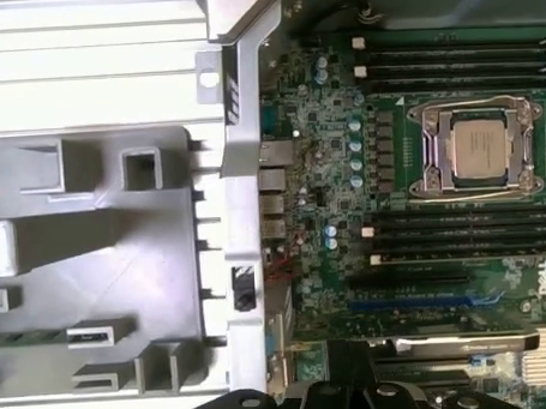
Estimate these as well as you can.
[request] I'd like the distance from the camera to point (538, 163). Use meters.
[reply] 0.339 meters.
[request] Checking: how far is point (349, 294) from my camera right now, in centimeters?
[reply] 35.6 centimeters.
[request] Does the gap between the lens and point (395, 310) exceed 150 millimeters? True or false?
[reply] True.
